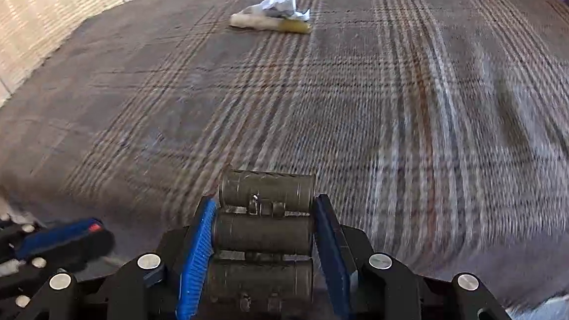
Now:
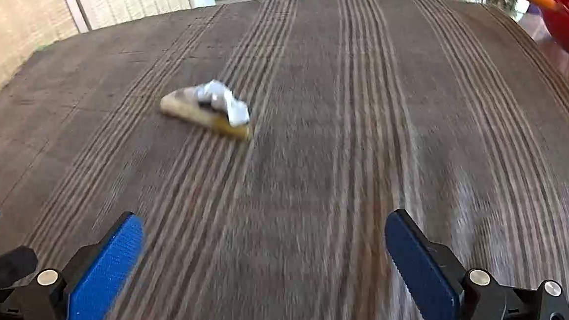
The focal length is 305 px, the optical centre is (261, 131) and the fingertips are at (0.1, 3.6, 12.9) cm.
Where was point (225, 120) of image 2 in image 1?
[290, 20]
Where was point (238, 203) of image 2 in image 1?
[308, 67]
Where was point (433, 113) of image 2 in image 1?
[451, 14]
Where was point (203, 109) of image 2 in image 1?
[270, 16]
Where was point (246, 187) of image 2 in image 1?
[312, 57]
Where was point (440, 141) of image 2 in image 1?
[458, 29]
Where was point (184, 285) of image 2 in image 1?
[270, 118]
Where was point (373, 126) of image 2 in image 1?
[405, 21]
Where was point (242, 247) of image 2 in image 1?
[316, 89]
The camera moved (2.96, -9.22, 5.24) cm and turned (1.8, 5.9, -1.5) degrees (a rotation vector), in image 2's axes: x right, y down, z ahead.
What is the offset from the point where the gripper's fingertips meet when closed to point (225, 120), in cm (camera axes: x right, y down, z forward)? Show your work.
Match in image 1: (290, 20)
Lens distortion: too large to triangulate
Estimated depth ≈ 24.4 cm
Right of the camera = (x − centre x) × depth / focal length = (225 − 261) × 24.4 / 305 = -2.9 cm
Down from the camera = (y − centre y) × depth / focal length = (120 − 131) × 24.4 / 305 = -0.9 cm
From the fingertips = (right, down, depth) − fingertips = (-2.9, -0.9, 24.4) − (0.1, 3.6, 12.9) = (-3.0, -4.5, 11.5) cm
Would the fingertips close on that exact spot? no
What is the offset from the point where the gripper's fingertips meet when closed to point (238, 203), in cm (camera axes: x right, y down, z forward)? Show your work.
Match in image 1: (308, 67)
Lens distortion: small
Corrected for the turn = (308, 67) rotated by (-1.8, -5.9, 1.5) degrees = (278, 78)
Disparity in y = 78 − 203 = -125 px
Pixels from centre = 78 − 131 = -53 px
Depth = (focal length × move down − pixels from centre × move ahead) / disparity = (305 × (-9.22) − (-53) × 5.24) / (-125) = (-2812.1 − (-277.72)) / (-125) = -2534.38 / (-125) = 20.3 cm
Right of the camera ≈ -1.6 cm
Down from the camera ≈ 4.9 cm
From the fingertips = (right, down, depth) − fingertips = (-1.6, 4.9, 20.3) − (0.1, 3.6, 12.9) = (-1.7, 1.3, 7.4) cm
Would the fingertips close on that exact spot? no
